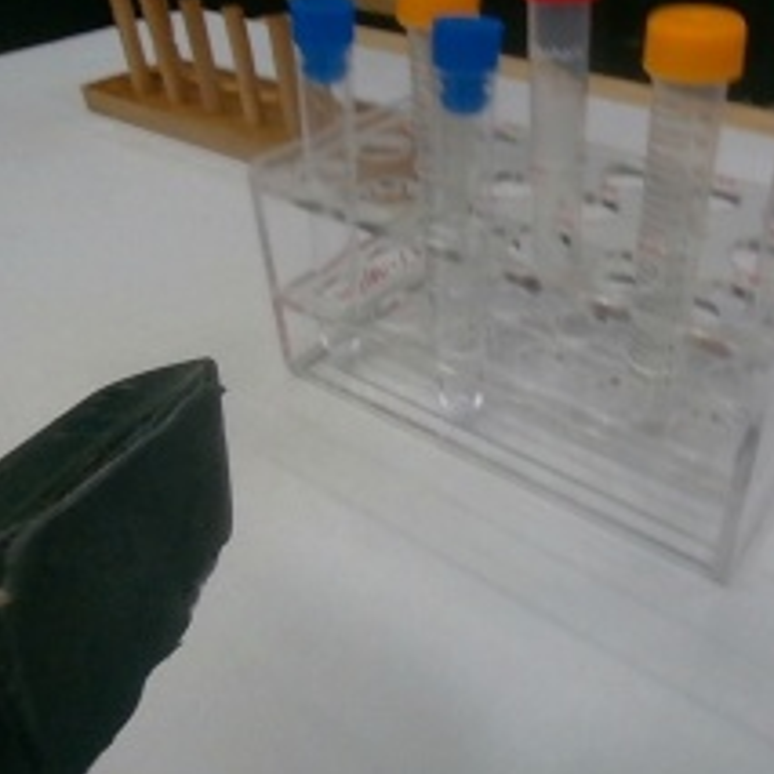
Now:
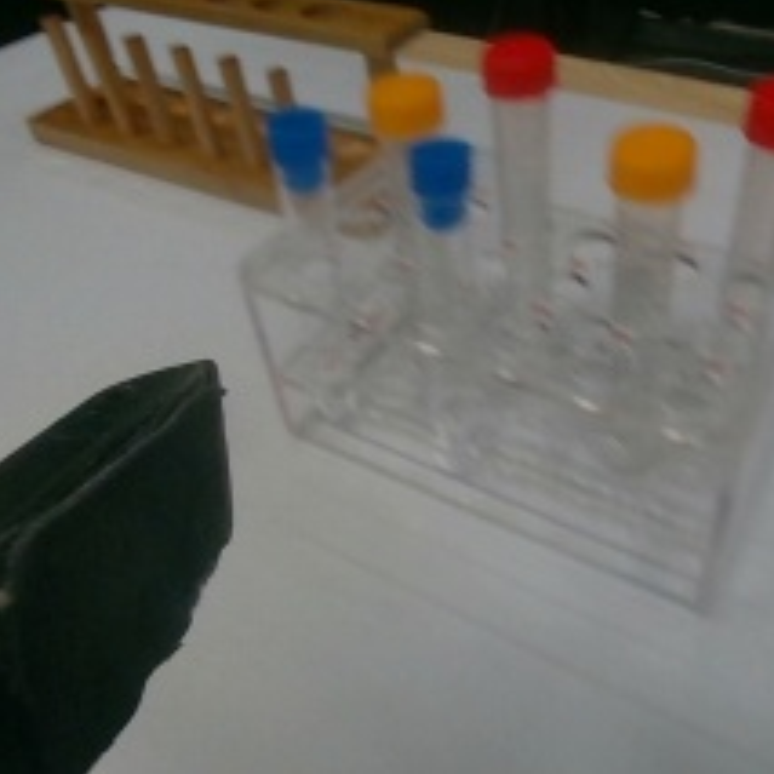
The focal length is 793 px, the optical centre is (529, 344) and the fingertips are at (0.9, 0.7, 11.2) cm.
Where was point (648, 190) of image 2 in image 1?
[689, 71]
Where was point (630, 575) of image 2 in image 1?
[644, 534]
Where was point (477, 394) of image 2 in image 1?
[489, 321]
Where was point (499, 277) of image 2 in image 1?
[523, 196]
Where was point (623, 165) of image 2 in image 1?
[658, 37]
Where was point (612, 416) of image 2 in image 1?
[634, 329]
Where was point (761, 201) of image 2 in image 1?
out of view
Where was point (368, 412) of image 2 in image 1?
[373, 356]
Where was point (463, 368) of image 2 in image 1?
[474, 268]
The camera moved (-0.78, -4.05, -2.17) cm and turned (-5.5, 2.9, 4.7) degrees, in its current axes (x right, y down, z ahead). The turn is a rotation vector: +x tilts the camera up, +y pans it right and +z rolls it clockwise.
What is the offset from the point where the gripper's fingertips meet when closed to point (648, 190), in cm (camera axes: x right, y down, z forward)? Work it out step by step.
Same point in image 1: (689, 71)
Lens distortion: small
With the camera's turn undone = (689, 71) rotated by (5.5, -2.9, -4.7) degrees = (626, -26)
Parallax in y = -26 − 190 = -216 px
Pixels from centre = -26 − 344 = -370 px
Depth = (focal length × move down − pixels from centre × move ahead) / parallax = (793 × (-4.05) − (-370) × (-2.17)) / (-216) = (-3211.65 − 802.9) / (-216) = -4014.55 / (-216) = 18.6 cm
Right of the camera = (x − centre x) × depth / focal length = (648 − 529) × 18.6 / 793 = 2.8 cm
Down from the camera = (y − centre y) × depth / focal length = (190 − 344) × 18.6 / 793 = -3.6 cm
Offset = (right, down, depth) − fingertips = (2.8, -3.6, 18.6) − (0.9, 0.7, 11.2) = (1.9, -4.3, 7.4) cm
Between the fingers? no
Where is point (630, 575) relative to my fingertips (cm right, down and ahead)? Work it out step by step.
Same point in image 1: (644, 534)
Lens distortion: small
With the camera's turn undone = (644, 534) rotated by (5.5, -2.9, -4.7) degrees = (613, 446)
Parallax in y = 446 − 575 = -129 px
Pixels from centre = 446 − 344 = 102 px
Depth = (focal length × move down − pixels from centre × move ahead) / parallax = (793 × (-4.05) − 102 × (-2.17)) / (-129) = (-3211.65 − (-221.34)) / (-129) = -2990.31 / (-129) = 23.2 cm
Right of the camera = (x − centre x) × depth / focal length = (630 − 529) × 23.2 / 793 = 3.0 cm
Down from the camera = (y − centre y) × depth / focal length = (575 − 344) × 23.2 / 793 = 6.8 cm
Offset = (right, down, depth) − fingertips = (3.0, 6.8, 23.2) − (0.9, 0.7, 11.2) = (2.1, 6.1, 12.0) cm
Between the fingers? no
